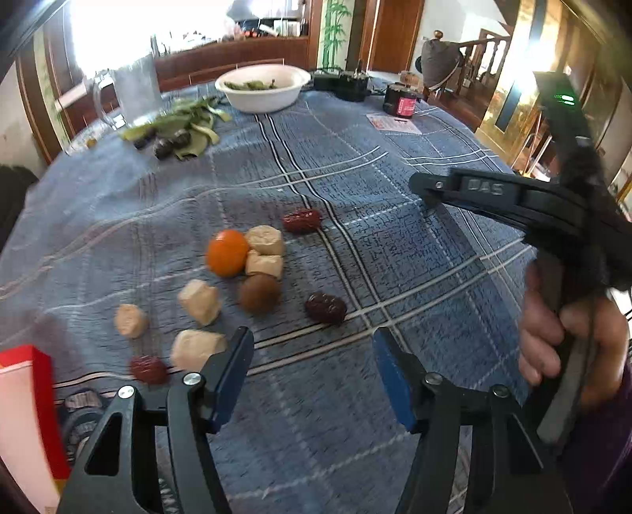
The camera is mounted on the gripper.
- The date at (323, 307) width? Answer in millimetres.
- ~17 millimetres
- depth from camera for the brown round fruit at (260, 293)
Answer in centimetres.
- ~13.9 centimetres
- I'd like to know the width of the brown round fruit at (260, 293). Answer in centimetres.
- ~2.4 centimetres
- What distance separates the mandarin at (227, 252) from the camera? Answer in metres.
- ~0.147 metres
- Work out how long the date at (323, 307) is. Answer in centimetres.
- ~2.5 centimetres
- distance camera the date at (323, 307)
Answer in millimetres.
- ~143 millimetres
